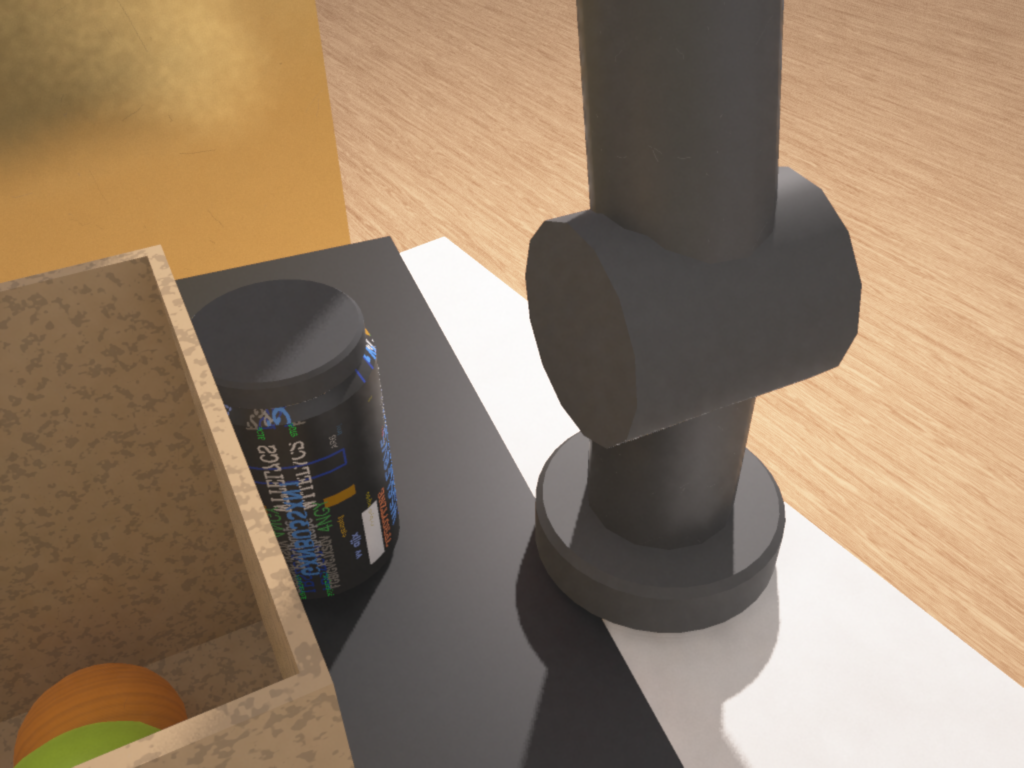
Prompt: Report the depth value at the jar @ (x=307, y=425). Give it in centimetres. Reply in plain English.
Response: In this image, the depth of the jar @ (x=307, y=425) is roughly 40.0 cm.

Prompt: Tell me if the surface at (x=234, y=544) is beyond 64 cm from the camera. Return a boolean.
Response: false

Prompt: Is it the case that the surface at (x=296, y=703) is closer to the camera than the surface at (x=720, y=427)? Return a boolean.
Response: true

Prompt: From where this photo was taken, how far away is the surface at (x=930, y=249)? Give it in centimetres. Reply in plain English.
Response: Relative to the camera, the surface at (x=930, y=249) sits at a depth of 227.6 cm.

